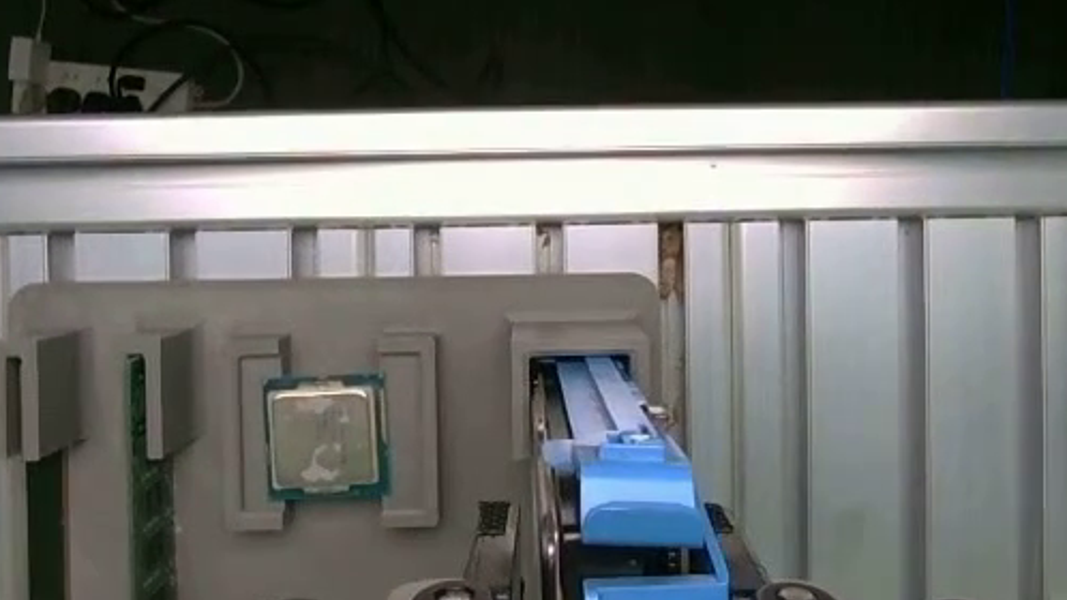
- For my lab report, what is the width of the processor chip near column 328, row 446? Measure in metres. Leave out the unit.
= 0.035
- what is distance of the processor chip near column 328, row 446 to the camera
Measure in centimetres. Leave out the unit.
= 25.6
